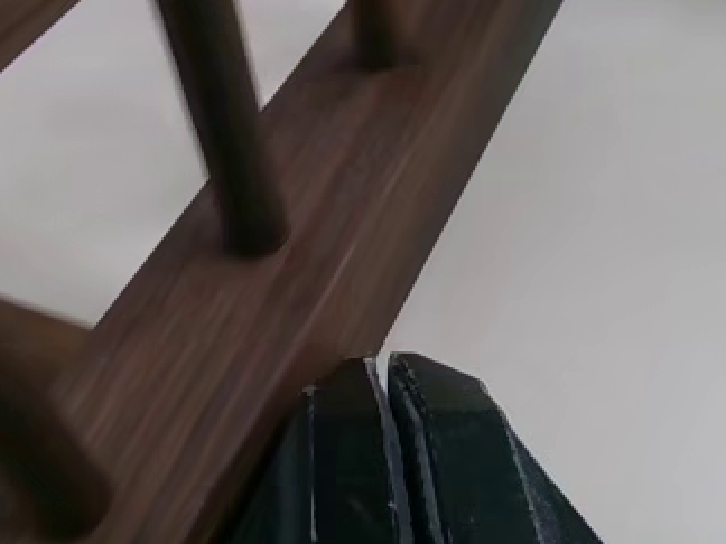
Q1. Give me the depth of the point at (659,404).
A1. Roughly 10.8 centimeters from the viewpoint.

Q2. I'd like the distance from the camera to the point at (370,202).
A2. Maybe 10.7 centimeters.

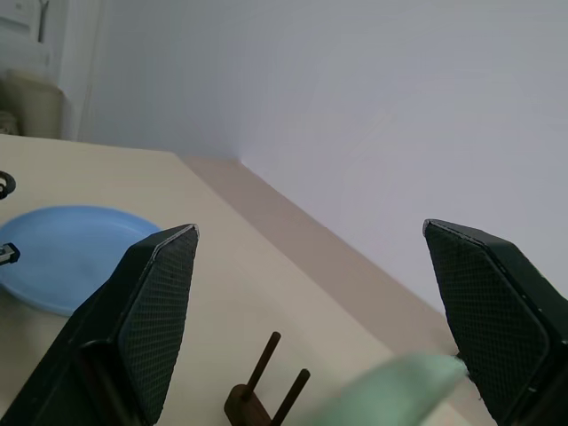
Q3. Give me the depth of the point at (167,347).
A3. Roughly 7.7 centimeters from the viewpoint.

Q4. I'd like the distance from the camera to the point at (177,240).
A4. Maybe 8.6 centimeters.

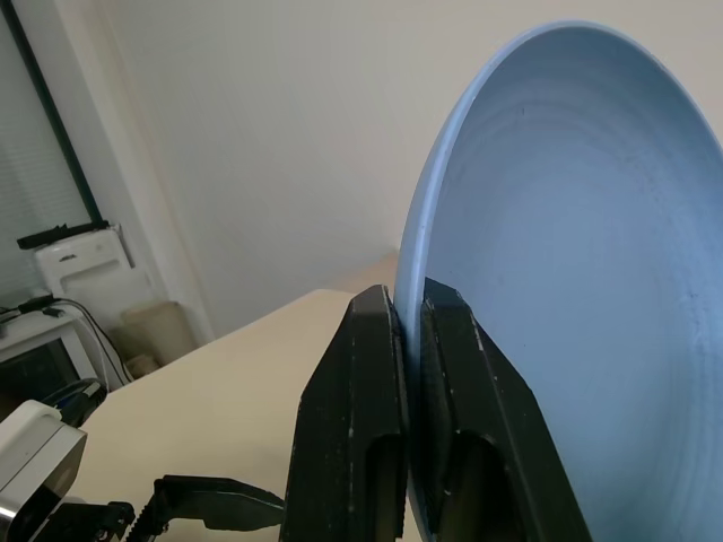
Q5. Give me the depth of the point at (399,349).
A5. Roughly 7.1 centimeters from the viewpoint.

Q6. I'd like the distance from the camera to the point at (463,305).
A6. Maybe 7.6 centimeters.

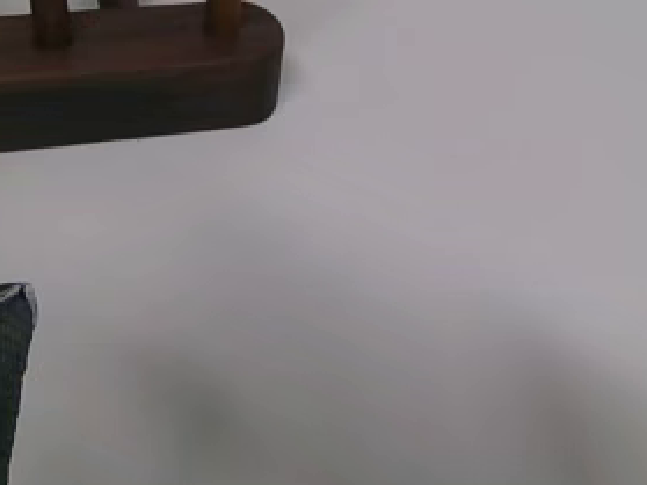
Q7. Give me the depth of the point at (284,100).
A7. Roughly 21.8 centimeters from the viewpoint.

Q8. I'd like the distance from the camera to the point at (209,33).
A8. Maybe 20.0 centimeters.

